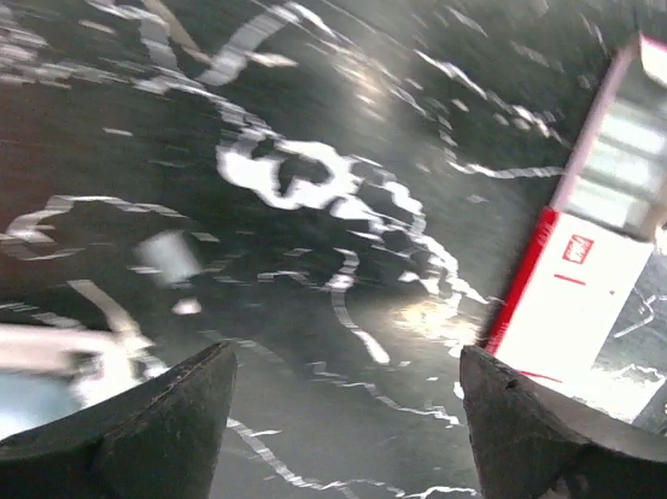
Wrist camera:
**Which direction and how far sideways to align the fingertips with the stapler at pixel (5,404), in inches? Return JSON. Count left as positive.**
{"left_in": 4}

